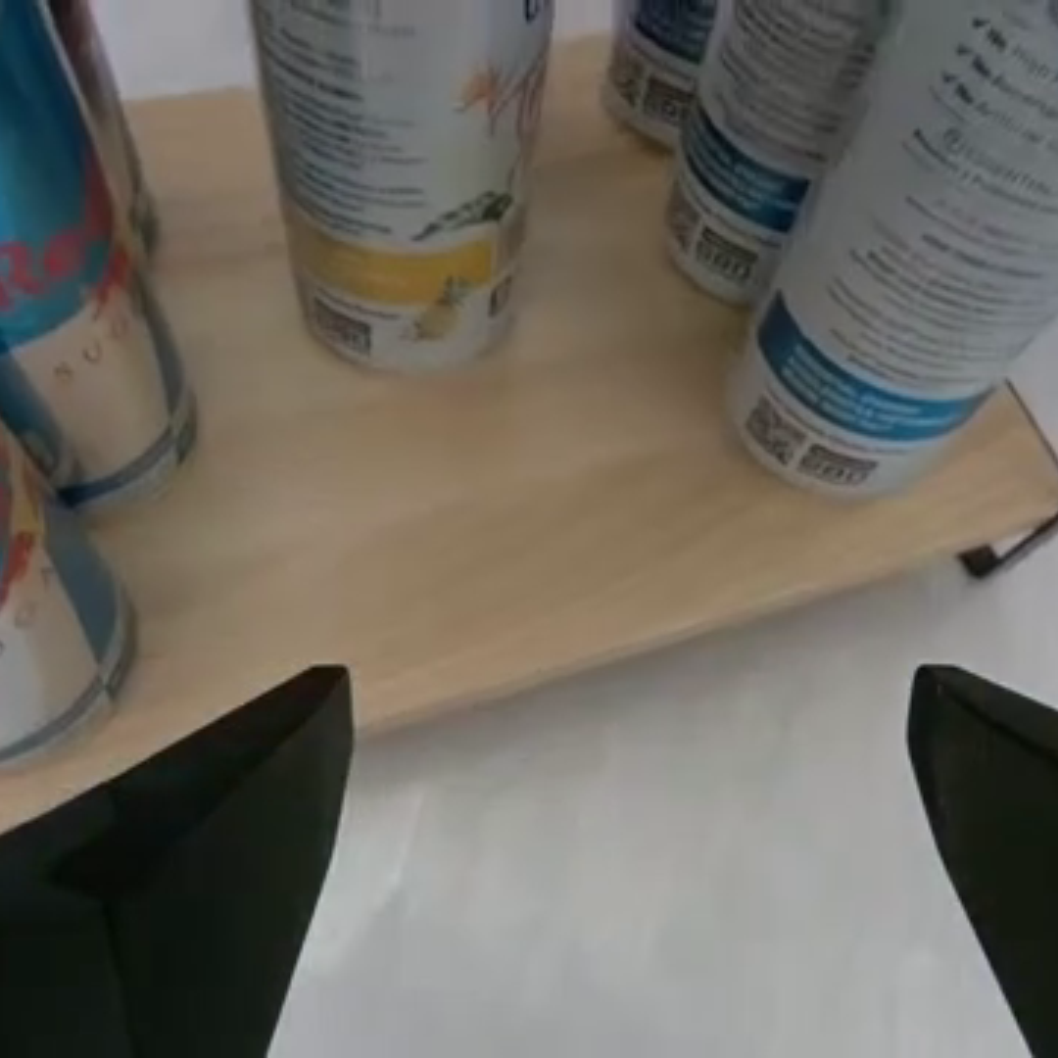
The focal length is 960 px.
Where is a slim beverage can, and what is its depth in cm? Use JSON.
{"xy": [404, 77], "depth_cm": 16.3}
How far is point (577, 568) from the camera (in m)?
0.22
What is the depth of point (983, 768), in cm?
9.0
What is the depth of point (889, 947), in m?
0.24
